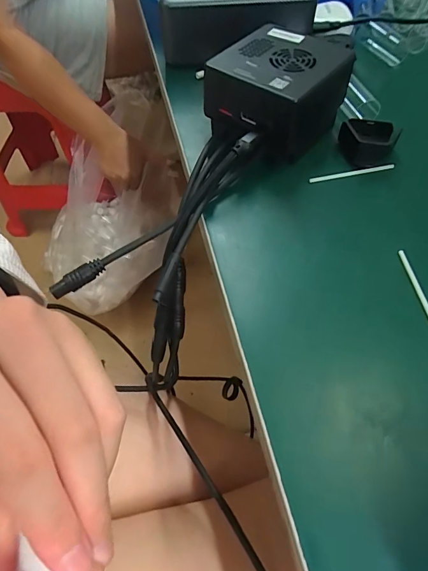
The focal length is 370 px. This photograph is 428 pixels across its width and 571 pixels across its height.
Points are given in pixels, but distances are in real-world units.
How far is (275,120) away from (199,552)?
30.1 centimetres

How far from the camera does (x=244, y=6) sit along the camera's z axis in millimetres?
308

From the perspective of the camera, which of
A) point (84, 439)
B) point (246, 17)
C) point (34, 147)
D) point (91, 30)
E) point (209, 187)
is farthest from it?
point (34, 147)

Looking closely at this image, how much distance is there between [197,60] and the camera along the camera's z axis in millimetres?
313

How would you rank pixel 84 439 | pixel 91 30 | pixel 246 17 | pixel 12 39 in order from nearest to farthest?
1. pixel 84 439
2. pixel 246 17
3. pixel 12 39
4. pixel 91 30

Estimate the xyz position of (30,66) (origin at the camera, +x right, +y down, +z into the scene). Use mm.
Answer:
(-299, -357, 596)

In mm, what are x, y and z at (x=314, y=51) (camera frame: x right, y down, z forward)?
(67, -156, 243)

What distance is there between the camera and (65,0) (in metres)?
0.714

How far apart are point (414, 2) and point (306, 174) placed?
303 mm

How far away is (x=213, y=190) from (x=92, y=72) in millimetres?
751

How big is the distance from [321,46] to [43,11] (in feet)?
2.316

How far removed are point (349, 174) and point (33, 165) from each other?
4.291ft

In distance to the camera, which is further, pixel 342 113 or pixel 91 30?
pixel 91 30

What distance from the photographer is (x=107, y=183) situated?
3.284 ft

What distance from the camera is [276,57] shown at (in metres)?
0.241

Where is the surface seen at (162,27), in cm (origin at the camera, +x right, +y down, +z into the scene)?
(-4.5, -22.8, 32.4)

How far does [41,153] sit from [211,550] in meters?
1.364

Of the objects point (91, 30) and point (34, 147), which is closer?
point (91, 30)

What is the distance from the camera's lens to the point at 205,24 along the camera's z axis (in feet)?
1.005

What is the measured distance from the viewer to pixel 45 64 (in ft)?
1.961

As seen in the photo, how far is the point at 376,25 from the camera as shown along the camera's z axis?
1.070ft

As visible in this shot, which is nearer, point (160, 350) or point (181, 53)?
point (160, 350)

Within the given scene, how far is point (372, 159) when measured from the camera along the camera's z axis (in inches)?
9.61
